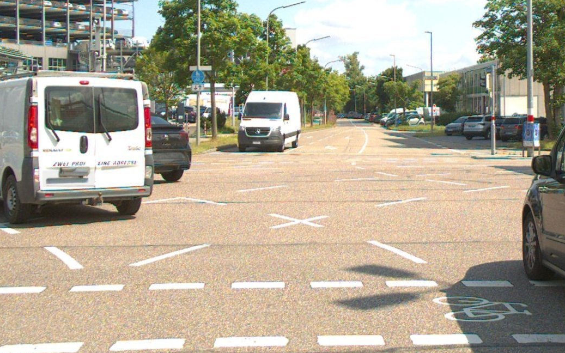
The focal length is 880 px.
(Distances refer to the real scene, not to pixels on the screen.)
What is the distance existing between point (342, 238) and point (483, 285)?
3017mm

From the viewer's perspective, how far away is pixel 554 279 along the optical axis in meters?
7.75

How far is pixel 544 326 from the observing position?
6.49 m

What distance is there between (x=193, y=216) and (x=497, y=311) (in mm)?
6971

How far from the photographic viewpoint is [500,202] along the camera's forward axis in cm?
1456

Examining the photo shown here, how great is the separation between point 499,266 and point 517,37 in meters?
39.8

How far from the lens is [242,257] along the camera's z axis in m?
9.56

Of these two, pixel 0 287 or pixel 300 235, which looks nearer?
pixel 0 287

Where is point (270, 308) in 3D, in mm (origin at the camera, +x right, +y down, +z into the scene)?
(-88, 1000, 7165)

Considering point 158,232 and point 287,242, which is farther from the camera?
point 158,232

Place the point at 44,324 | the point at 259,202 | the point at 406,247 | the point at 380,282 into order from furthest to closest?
the point at 259,202, the point at 406,247, the point at 380,282, the point at 44,324

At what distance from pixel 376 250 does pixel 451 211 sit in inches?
157

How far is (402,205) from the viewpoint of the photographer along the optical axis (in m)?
14.3

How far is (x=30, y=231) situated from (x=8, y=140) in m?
1.56

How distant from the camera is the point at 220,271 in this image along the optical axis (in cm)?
894

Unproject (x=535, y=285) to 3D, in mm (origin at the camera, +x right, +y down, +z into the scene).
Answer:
(2337, 963, 8019)

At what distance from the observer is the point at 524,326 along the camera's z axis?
21.3 ft

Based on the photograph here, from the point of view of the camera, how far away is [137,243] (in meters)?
10.6

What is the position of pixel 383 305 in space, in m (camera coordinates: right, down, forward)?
(0.82, 1.00, 7.17)

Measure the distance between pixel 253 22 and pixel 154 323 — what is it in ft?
127

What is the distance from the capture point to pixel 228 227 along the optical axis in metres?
11.9

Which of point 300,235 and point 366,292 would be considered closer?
point 366,292

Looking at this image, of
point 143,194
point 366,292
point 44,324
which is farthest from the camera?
point 143,194
